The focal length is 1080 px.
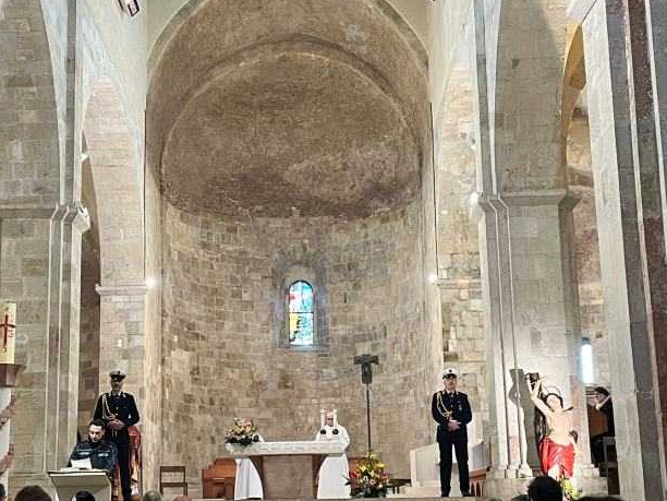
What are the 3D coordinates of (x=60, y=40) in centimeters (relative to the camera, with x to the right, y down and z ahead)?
(-330, -253, 1302)

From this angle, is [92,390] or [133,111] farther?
[92,390]

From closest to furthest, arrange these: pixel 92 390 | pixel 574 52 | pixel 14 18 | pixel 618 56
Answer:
pixel 618 56, pixel 14 18, pixel 574 52, pixel 92 390

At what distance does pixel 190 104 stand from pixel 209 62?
0.96m

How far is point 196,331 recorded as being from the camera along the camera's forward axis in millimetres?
21664

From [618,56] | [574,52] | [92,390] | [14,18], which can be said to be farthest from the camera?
[92,390]

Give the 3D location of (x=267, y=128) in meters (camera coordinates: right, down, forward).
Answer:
(-1.40, -2.58, 22.86)

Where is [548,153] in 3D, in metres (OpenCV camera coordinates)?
(2.59, -1.17, 13.21)

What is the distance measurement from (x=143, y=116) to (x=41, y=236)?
663cm

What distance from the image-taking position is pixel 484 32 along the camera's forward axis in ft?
45.3

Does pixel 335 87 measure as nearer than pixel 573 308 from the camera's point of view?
No

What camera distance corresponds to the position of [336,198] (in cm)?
2336

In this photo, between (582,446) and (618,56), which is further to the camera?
(582,446)

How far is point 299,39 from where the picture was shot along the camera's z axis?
70.4 ft

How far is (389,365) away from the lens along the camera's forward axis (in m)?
21.8

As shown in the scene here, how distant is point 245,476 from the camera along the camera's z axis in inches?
558

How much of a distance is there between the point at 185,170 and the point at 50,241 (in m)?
9.76

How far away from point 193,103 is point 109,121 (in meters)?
4.89

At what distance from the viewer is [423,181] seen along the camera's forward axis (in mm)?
20330

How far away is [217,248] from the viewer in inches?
889

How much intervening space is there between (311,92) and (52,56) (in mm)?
10440

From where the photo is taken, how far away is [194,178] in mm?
22316

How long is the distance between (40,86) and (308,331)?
11626mm
